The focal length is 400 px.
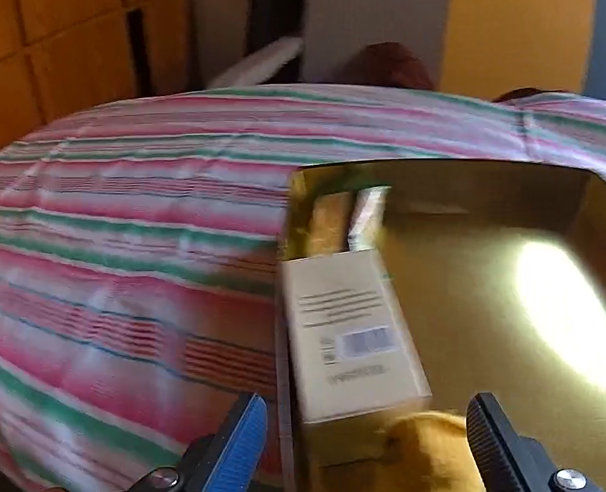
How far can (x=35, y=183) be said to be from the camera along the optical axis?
0.457 metres

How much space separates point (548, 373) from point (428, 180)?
174mm

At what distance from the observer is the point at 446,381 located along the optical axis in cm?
20.9

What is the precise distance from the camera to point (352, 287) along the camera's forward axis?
0.195 m

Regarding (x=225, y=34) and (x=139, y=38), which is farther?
(x=225, y=34)

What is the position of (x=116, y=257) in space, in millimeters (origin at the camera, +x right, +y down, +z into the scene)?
(-160, 6, 319)

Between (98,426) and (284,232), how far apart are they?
0.164 m

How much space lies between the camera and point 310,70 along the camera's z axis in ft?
3.350

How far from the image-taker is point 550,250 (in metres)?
0.285

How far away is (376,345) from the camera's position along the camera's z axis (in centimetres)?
16.7

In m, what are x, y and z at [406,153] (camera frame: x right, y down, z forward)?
(0.106, -0.099, 0.409)

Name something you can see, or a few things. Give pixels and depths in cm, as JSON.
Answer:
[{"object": "white carton", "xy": [355, 332], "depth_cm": 17.3}, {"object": "striped bedspread", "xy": [101, 254], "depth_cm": 32.4}]

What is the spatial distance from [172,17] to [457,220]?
4.072 feet

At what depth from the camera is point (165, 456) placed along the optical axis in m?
0.185

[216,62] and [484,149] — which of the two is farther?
[216,62]

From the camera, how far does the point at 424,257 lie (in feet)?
0.946

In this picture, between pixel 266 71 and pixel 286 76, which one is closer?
pixel 266 71

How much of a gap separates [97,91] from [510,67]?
1059 millimetres
